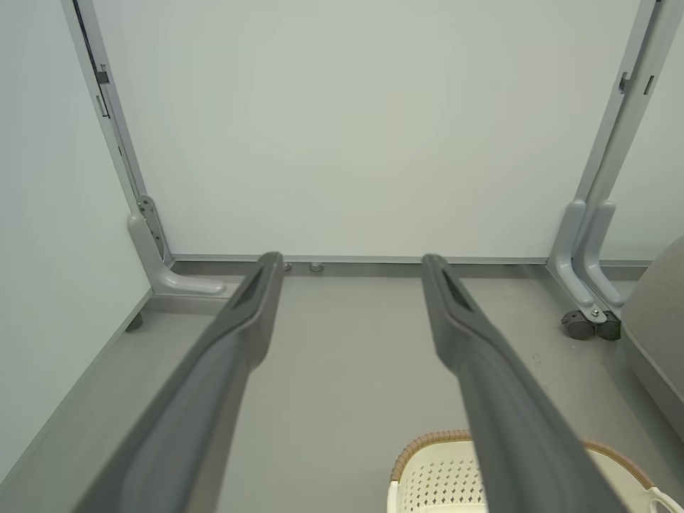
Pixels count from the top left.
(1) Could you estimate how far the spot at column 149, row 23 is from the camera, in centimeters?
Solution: 58.1 centimeters.
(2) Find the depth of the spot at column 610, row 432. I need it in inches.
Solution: That's 22.6 inches.
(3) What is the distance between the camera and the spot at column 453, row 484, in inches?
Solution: The spot at column 453, row 484 sits about 18.3 inches away.
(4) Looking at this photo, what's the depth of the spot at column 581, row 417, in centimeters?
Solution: It's 59.8 centimeters away.
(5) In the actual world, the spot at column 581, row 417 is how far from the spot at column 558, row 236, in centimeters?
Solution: About 40.5 centimeters apart.
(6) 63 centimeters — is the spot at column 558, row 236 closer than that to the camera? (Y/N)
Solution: N
